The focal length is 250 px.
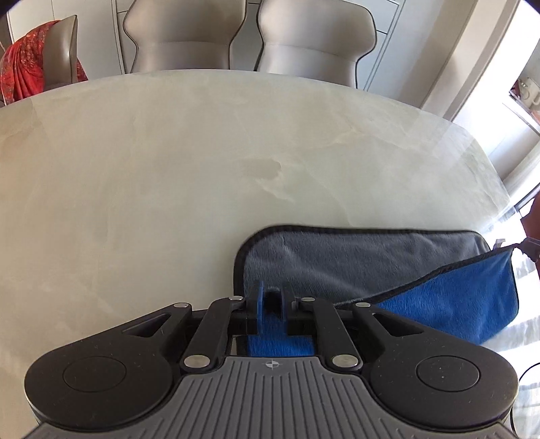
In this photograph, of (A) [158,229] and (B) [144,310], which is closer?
(B) [144,310]

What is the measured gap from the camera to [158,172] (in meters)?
0.240

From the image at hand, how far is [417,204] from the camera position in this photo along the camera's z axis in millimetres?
278

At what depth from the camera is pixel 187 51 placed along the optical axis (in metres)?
0.722

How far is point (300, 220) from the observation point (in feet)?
0.780

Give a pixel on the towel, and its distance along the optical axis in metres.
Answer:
[354,263], 0.219 metres

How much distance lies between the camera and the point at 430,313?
175 mm

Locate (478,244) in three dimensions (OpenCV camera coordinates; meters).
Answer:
(0.291, 0.022, 0.265)

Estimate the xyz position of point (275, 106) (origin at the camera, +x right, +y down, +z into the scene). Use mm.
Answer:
(6, -172, 328)

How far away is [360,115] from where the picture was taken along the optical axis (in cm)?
35.6

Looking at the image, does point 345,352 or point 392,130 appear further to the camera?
point 392,130

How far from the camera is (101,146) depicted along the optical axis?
0.249 m

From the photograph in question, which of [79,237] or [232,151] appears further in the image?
[232,151]

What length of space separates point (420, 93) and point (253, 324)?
1520 mm

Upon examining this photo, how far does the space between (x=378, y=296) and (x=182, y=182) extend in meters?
0.211

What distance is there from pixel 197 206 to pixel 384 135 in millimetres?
294

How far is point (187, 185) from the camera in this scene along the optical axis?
0.781ft

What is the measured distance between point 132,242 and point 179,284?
0.195 ft
